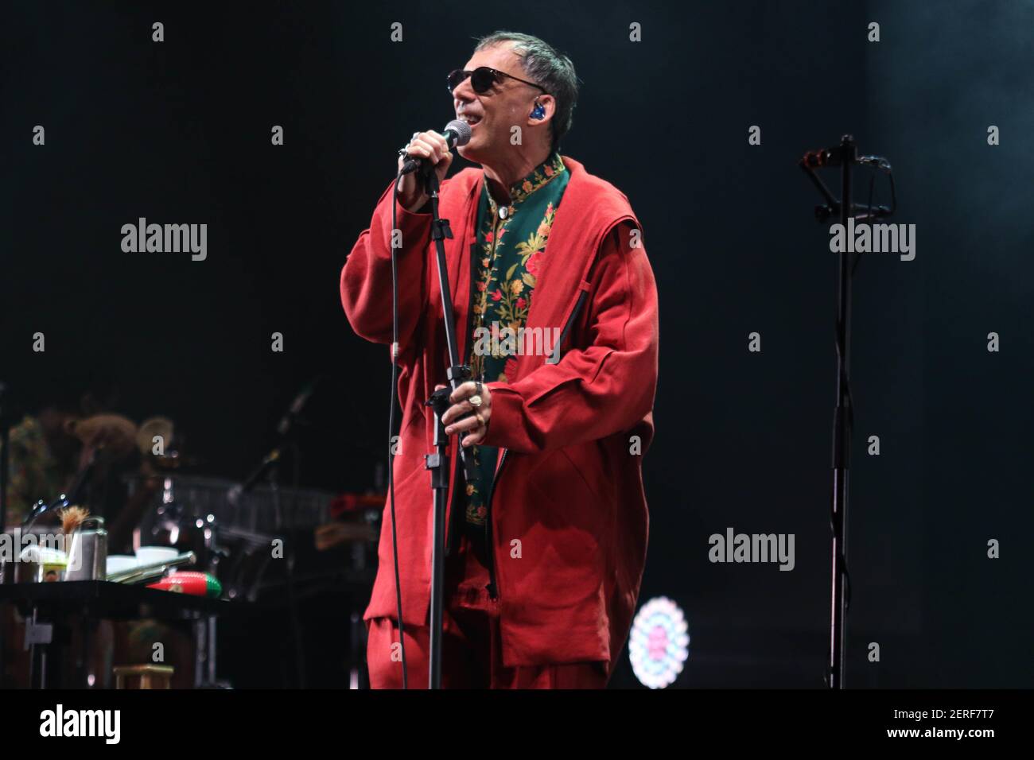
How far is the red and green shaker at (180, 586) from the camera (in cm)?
646.1
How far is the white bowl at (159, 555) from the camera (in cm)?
700.2
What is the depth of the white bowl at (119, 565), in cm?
674.2
